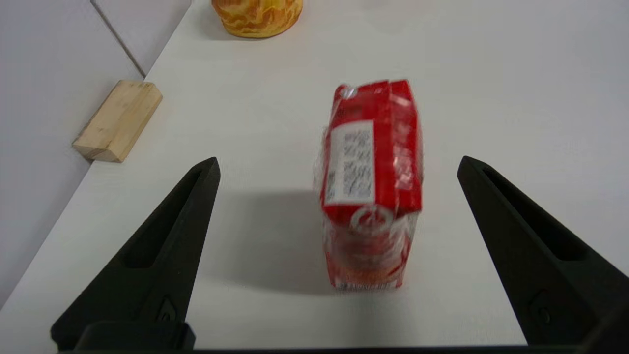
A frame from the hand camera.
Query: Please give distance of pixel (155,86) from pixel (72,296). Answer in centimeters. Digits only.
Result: 15.4
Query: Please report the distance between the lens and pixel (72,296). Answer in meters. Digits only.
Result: 0.173
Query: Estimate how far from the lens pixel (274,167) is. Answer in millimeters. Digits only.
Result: 204
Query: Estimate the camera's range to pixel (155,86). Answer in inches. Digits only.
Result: 9.6
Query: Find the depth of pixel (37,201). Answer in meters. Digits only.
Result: 0.193
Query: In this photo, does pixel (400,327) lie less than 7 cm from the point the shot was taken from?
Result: No.
